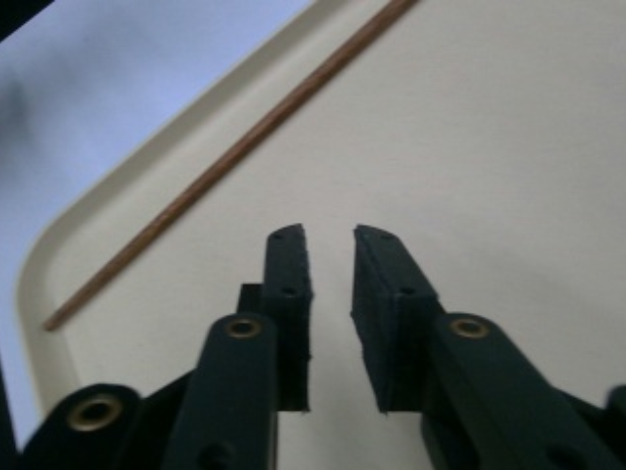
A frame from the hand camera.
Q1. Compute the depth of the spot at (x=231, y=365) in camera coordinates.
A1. The spot at (x=231, y=365) sits about 6.1 cm away.

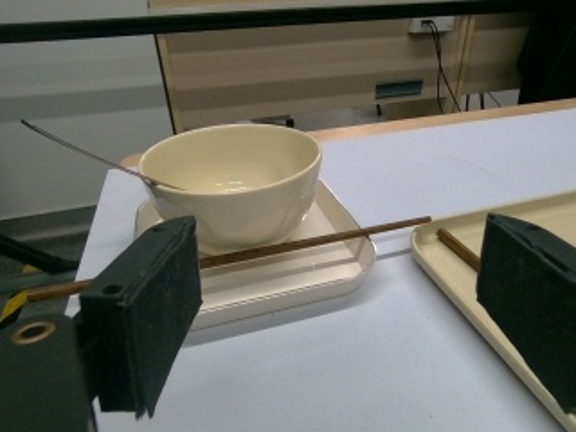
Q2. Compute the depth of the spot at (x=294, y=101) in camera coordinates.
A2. The spot at (x=294, y=101) sits about 150.2 cm away.

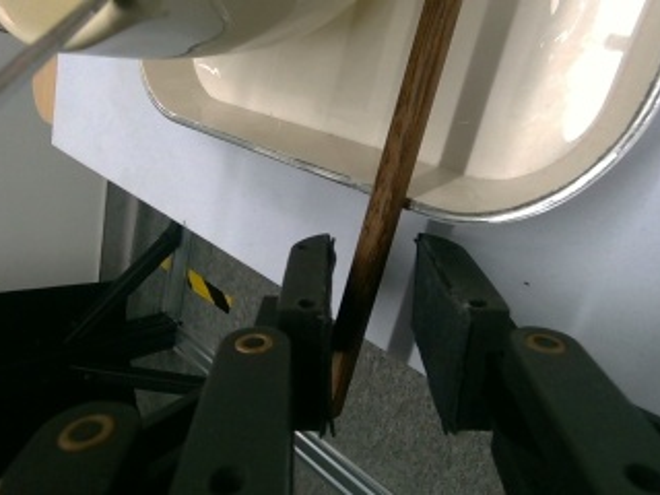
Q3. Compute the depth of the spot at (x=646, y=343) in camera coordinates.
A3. The spot at (x=646, y=343) sits about 8.6 cm away.

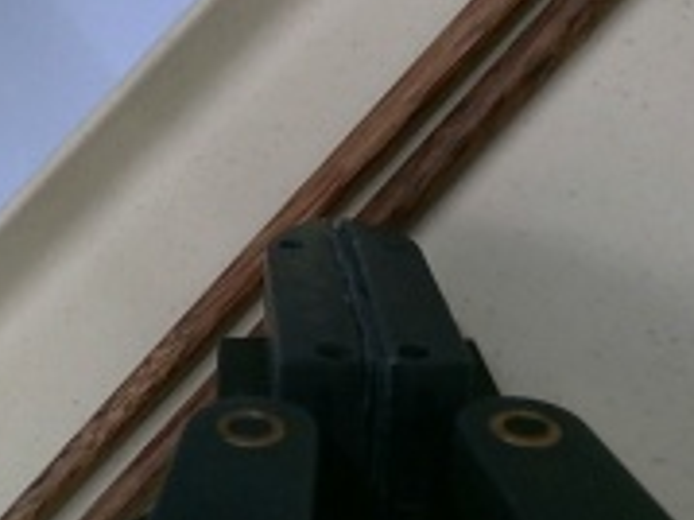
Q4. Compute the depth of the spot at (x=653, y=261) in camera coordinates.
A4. The spot at (x=653, y=261) sits about 10.5 cm away.

